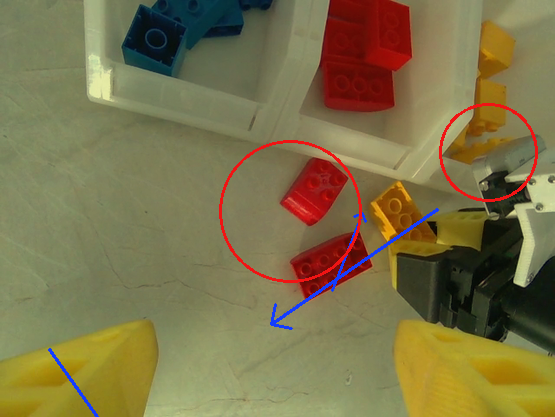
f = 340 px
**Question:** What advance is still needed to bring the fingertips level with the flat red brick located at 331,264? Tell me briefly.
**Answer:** 5.9 inches or so.

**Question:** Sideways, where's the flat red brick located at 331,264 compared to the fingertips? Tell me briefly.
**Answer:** My estimate is 1.8 inches to the right.

